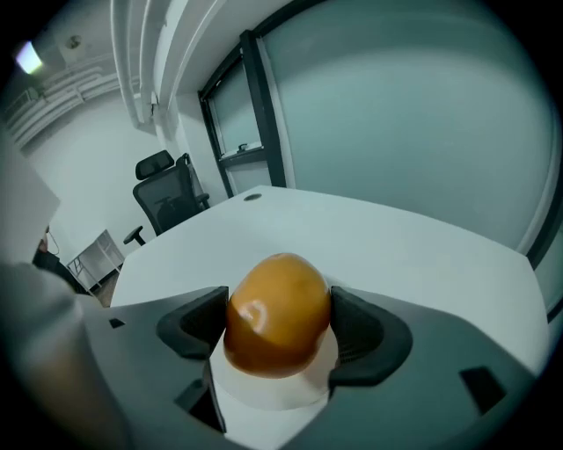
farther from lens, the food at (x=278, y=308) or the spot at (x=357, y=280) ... spot at (x=357, y=280)
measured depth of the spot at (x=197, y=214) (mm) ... 1093
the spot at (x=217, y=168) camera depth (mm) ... 1468
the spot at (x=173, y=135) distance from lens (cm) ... 141
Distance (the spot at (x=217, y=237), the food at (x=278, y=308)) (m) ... 0.30
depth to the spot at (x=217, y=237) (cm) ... 32
